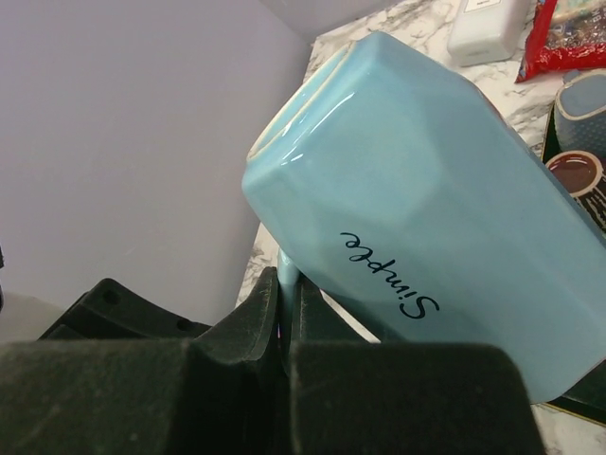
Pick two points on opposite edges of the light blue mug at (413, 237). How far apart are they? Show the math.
Physical size ≈ 11.4 cm
Edges: (292, 97), (552, 397)
Size in pixels = √((552 - 292)² + (397 - 97)²) = 397 px
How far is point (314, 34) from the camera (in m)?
0.793
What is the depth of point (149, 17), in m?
0.603
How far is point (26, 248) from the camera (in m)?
0.518
